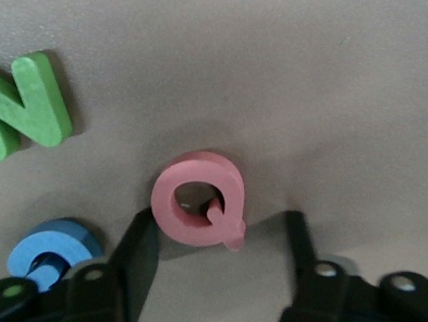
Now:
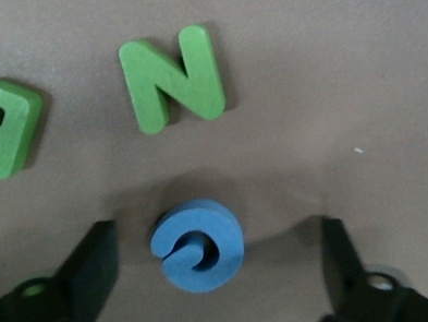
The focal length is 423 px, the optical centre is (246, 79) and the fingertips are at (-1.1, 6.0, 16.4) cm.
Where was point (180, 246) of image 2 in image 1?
[37, 266]
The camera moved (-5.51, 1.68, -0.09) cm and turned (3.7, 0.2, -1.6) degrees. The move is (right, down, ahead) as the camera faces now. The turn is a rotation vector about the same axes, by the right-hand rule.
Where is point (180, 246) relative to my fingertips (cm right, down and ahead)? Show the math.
In image 1: (37, 266)
Lens distortion: small
With the camera's turn undone = (37, 266) rotated by (-3.7, -0.2, 1.6) degrees = (23, 294)
Parallax in x = 23 - 180 = -157 px
Pixels from centre = 23 - 246 = -223 px
Depth = (focal length × move right - pixels from centre × move ahead) / parallax = (423 × (-5.51) - (-223) × (-0.09)) / (-157) = (-2330.73 - 20.07) / (-157) = -2350.8 / (-157) = 15.0 cm
Right of the camera = (x - centre x) × depth / focal length = (180 - 246) × 15.0 / 423 = -2.3 cm
Down from the camera = (y - centre y) × depth / focal length = (246 - 79) × 15.0 / 423 = 5.9 cm
Offset = (right, down, depth) - fingertips = (-2.3, 5.9, 15.0) - (-1.1, 6.0, 16.4) = (-1.2, -0.1, -1.4) cm
If I closed now, would that point be between the fingertips? yes
